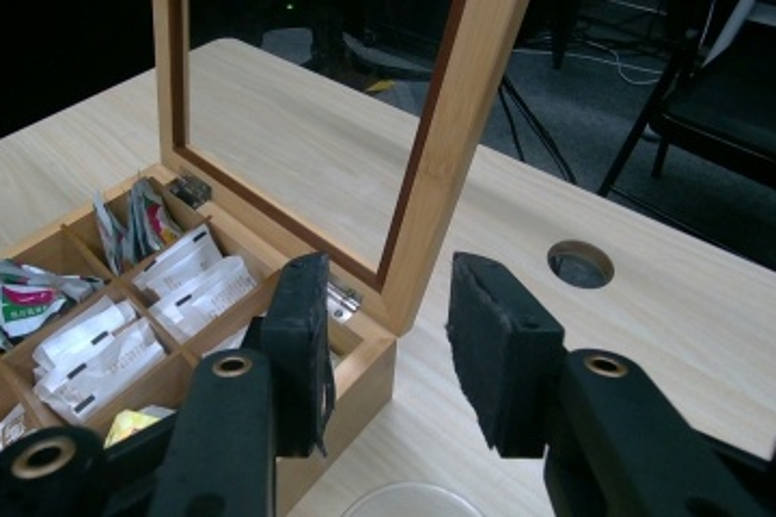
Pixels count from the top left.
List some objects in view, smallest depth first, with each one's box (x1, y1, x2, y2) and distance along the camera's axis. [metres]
white paper packet: [32, 297, 136, 368], 0.273 m
white paper packet: [149, 256, 257, 343], 0.275 m
white paper packet: [134, 224, 222, 297], 0.300 m

